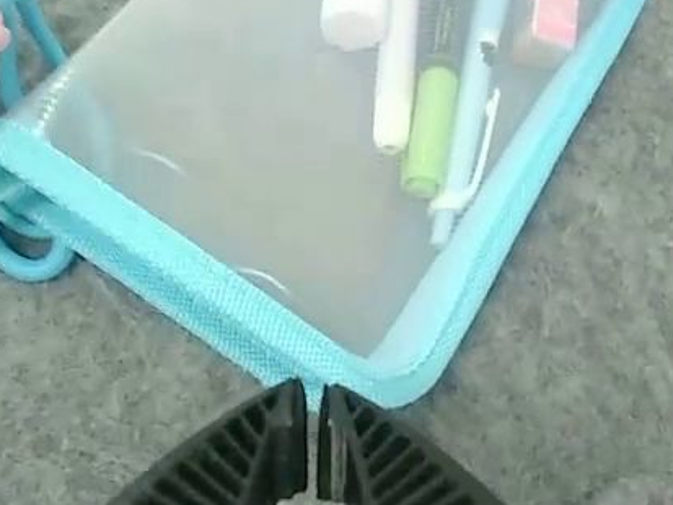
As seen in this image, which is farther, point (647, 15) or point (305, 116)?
point (647, 15)

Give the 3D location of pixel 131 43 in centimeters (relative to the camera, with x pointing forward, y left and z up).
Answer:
(21.9, 5.9, 6.0)

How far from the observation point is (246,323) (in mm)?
178

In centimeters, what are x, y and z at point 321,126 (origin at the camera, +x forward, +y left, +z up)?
(22.6, 0.4, 3.8)

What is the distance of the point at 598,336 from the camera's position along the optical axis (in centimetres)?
22.3

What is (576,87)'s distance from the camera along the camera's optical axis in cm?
24.3

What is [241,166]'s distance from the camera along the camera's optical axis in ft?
0.710

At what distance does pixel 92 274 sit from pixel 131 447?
47mm

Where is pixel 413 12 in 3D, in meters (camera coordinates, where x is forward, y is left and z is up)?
(0.245, -0.025, 0.079)

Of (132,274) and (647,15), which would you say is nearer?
(132,274)

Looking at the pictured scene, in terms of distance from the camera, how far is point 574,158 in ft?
0.794

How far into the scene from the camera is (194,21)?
0.227 meters

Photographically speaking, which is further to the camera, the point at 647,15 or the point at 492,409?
the point at 647,15

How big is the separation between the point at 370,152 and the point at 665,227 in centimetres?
10.2

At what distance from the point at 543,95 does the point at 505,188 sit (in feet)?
0.140

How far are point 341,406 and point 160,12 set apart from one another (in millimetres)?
148

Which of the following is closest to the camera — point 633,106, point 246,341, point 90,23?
point 246,341

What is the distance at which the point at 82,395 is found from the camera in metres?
0.188

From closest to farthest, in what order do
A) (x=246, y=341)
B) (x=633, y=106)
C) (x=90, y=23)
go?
(x=246, y=341), (x=90, y=23), (x=633, y=106)

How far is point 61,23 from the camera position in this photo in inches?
8.62

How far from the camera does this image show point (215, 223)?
20.9cm

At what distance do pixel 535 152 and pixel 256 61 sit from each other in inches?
3.56

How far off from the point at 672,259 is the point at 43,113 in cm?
19.3
